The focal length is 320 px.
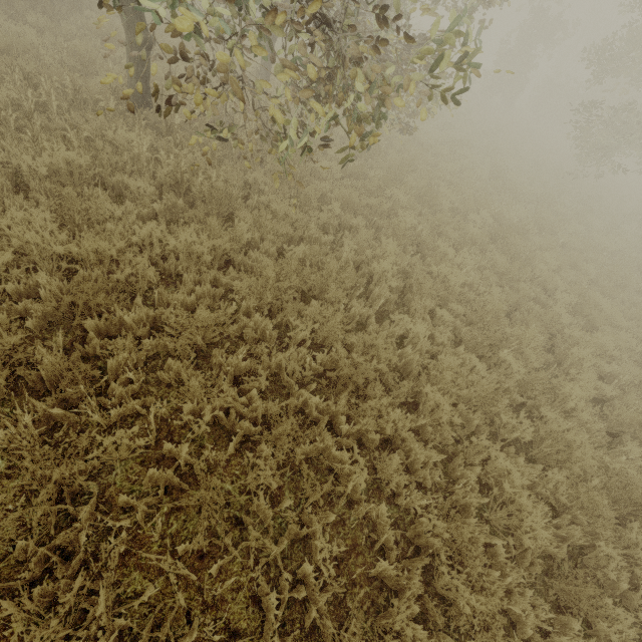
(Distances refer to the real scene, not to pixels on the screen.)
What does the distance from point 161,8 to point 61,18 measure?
10.4 metres

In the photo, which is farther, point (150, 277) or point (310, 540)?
point (150, 277)

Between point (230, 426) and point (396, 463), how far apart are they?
186cm

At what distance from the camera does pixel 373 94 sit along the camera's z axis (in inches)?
149

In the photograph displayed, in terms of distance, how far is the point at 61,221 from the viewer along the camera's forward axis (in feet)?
14.9

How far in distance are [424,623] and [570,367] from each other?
5.15m

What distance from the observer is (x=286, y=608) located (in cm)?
274

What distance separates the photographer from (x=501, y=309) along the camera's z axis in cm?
567

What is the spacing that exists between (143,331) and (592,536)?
5971 millimetres

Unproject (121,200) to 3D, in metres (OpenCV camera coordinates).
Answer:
(-3.39, -2.05, 5.46)

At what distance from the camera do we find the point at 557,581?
361cm

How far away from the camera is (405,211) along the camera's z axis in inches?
317

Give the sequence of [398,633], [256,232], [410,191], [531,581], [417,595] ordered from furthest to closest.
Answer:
[410,191] > [256,232] > [531,581] > [417,595] > [398,633]

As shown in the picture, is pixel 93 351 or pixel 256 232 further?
pixel 256 232

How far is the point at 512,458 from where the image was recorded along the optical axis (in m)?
4.25

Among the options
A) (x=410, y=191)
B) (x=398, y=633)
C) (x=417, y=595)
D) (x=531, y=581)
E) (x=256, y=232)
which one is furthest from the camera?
(x=410, y=191)

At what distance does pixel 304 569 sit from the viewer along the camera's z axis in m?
2.78

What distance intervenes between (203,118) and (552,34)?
28.2 metres

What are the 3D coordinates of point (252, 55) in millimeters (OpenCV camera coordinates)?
(-2572, -9932, 12016)

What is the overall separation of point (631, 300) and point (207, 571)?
38.5ft

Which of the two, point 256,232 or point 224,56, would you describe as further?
point 256,232
